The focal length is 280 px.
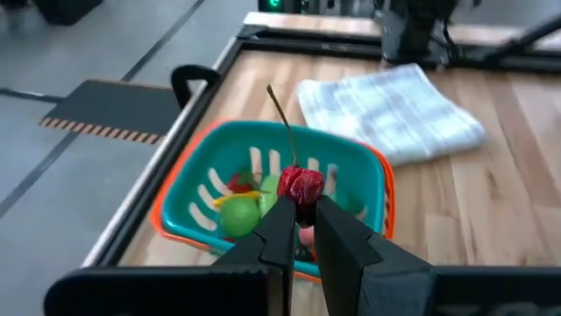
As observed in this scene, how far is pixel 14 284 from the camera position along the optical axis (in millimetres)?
1197

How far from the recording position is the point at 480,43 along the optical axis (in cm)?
56.9

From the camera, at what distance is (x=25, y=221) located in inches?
54.75

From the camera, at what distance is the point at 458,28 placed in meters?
0.610

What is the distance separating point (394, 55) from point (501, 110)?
0.707 ft

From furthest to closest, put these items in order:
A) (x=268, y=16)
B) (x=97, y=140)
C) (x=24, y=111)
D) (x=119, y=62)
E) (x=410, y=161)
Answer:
(x=119, y=62)
(x=24, y=111)
(x=97, y=140)
(x=268, y=16)
(x=410, y=161)

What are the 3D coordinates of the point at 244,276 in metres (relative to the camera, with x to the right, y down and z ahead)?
(-0.005, 0.014, 0.035)

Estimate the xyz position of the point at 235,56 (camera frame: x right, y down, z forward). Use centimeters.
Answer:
(-10.3, -22.7, 61.8)

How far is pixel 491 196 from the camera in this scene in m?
0.382

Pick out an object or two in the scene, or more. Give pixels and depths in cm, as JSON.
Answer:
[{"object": "dark red cherry", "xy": [302, 185], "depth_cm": 10.2}, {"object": "basket", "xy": [200, 169], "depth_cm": 34.8}, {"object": "folded white cloth", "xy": [394, 109], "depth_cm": 46.7}]

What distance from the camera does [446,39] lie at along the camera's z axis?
0.558m

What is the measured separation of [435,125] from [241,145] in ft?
0.981

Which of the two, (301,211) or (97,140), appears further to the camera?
(97,140)

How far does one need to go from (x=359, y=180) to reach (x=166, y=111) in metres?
1.786

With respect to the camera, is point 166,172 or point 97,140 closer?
point 166,172

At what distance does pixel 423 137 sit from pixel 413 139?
1.7 cm

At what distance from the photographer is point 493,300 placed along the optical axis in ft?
0.119

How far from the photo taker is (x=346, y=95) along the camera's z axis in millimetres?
497
